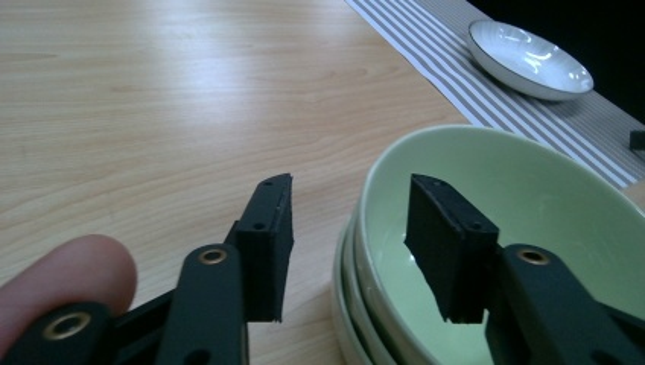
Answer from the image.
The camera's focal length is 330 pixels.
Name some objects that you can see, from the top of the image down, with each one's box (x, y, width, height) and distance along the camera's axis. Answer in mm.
striped cloth placemat: [345, 0, 300, 189], 420 mm
white shallow bowl: [467, 20, 126, 80], 500 mm

